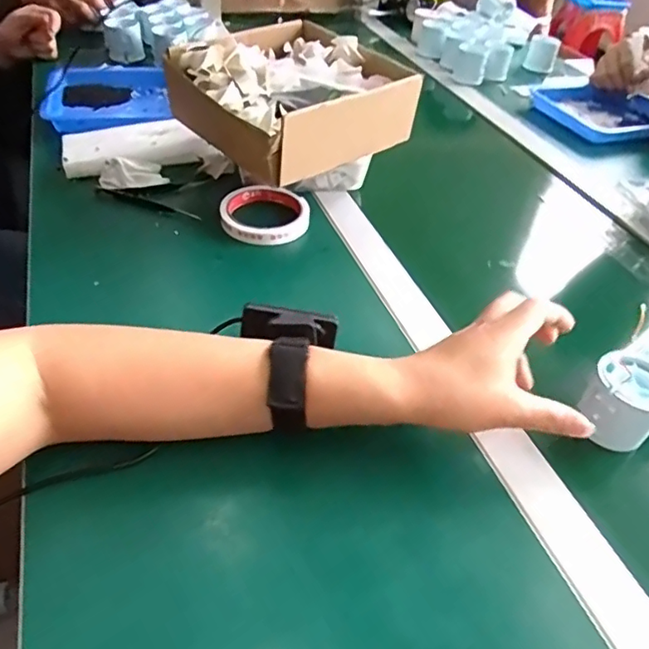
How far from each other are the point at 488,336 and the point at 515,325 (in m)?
0.025

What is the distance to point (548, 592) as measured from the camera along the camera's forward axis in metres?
0.331

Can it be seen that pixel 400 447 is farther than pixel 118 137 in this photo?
No

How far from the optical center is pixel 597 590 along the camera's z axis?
32.8cm

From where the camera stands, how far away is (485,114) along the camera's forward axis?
35.39 inches

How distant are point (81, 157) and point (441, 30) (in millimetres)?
703

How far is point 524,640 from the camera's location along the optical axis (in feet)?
1.026

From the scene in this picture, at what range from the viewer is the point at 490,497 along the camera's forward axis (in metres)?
0.368

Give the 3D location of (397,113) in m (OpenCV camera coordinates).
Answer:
(0.075, -0.214, 0.565)

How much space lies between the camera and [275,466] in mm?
371

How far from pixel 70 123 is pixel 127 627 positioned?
1.941 feet

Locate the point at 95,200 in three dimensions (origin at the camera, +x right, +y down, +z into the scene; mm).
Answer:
(-249, -135, 607)

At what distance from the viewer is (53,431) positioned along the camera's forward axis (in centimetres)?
33.9

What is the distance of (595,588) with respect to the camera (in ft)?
1.077

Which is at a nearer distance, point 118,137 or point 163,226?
point 163,226

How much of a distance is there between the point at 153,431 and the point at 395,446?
0.163 m

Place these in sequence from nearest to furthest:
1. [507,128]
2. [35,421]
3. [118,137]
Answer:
[35,421]
[118,137]
[507,128]

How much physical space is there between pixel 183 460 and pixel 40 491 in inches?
3.47

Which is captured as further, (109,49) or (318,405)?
(109,49)

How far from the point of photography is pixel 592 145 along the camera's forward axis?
0.838 metres

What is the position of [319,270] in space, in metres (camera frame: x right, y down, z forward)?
(-0.005, -0.055, 0.568)

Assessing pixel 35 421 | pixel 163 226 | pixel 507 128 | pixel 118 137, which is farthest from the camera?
pixel 507 128

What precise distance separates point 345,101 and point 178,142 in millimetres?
228
